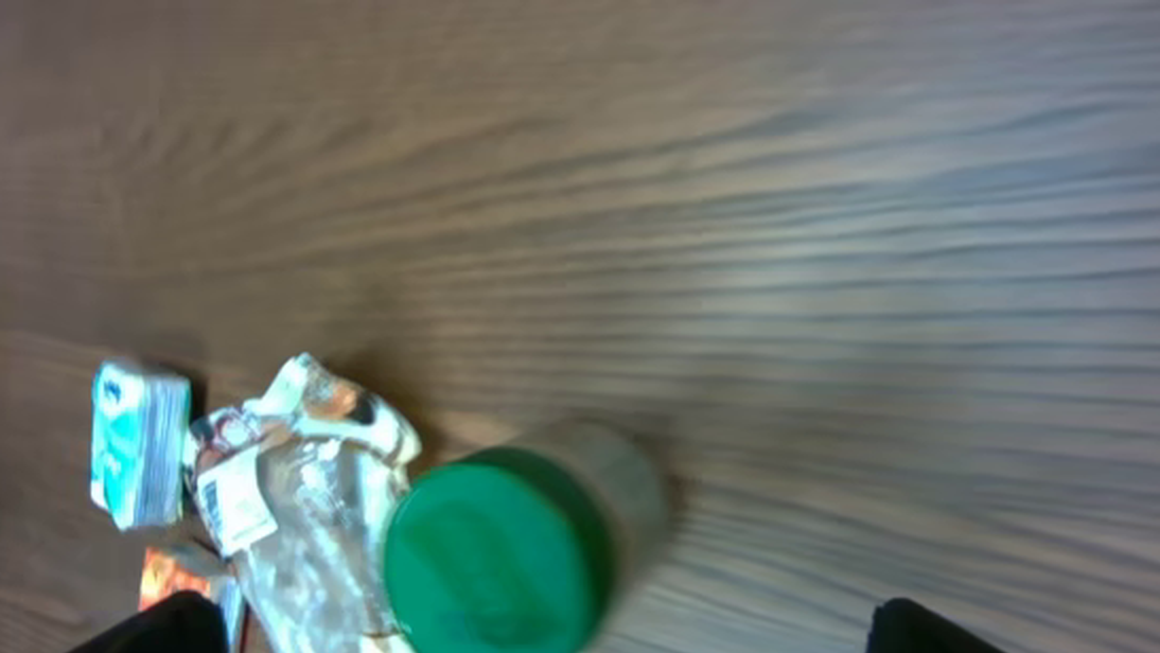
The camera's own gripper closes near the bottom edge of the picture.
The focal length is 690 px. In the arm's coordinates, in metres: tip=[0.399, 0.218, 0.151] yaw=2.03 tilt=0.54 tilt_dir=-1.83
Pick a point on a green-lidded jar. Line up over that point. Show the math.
Green-lidded jar: pixel (531, 526)
Going straight down, the gripper lands at: (747, 447)
Gap right in the image ≈ -0.041 m
Gap up in the image ≈ -0.011 m
Image right, in the arm's axes = (cos(yaw), sin(yaw)) = (cos(2.03), sin(2.03)) = (-0.443, 0.896)
Image up, in the arm's axes = (-sin(yaw), cos(yaw)) = (-0.896, -0.443)
Move = gap right × image right + gap up × image up = -0.041 × (-0.443, 0.896) + (-0.011) × (-0.896, -0.443) = (0.028, -0.032) m
New position = tip + move = (0.399, 0.218) + (0.028, -0.032) = (0.427, 0.186) m
Distance to move = √(0.028² + (-0.032)²) = 0.043 m
Lined up before the move (within 0.02 m)? 0.043 ≥ 0.02, so no
